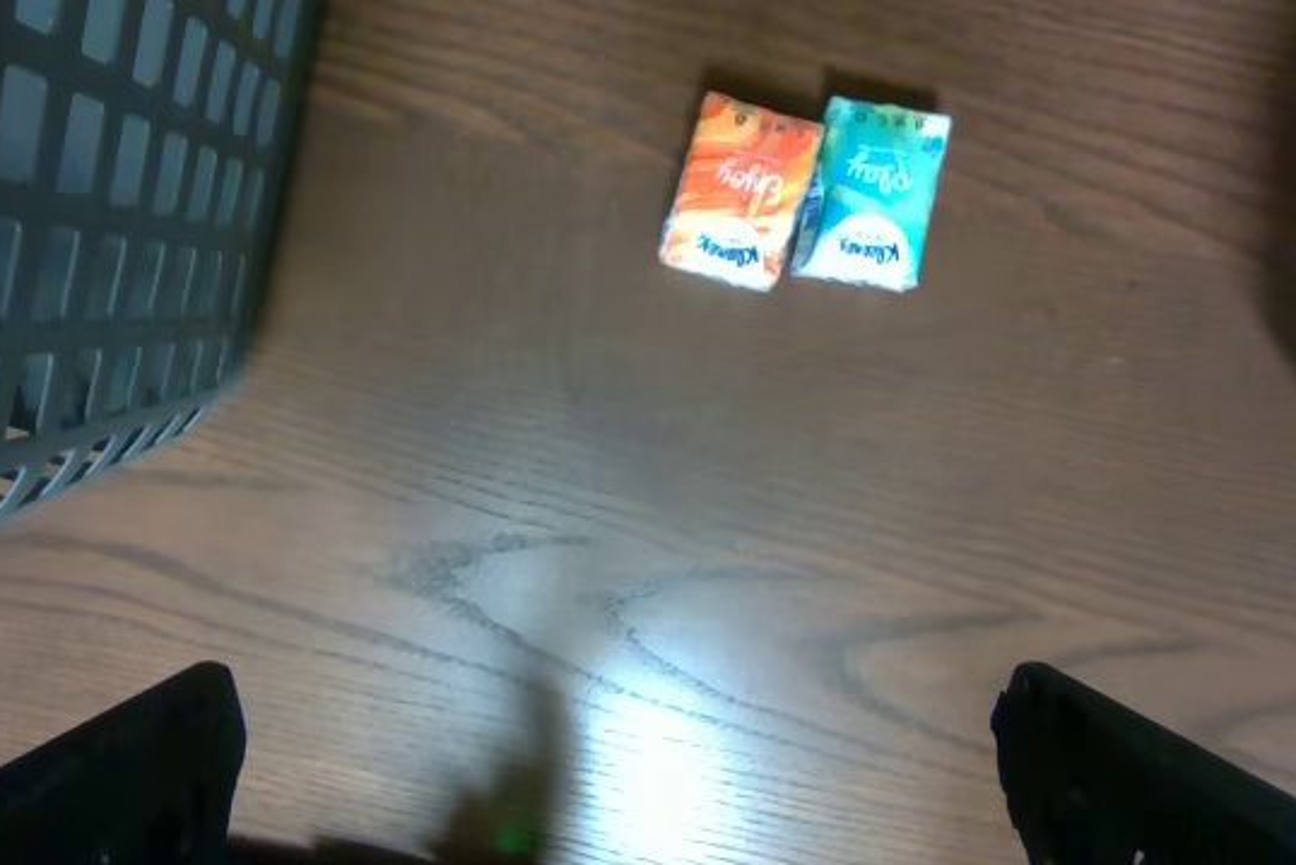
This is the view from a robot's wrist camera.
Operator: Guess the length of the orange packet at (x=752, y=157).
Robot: approx. 73 mm
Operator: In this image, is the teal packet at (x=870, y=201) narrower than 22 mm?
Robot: no
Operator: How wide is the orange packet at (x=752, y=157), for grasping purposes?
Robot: approx. 50 mm
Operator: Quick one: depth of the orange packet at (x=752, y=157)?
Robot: approx. 330 mm
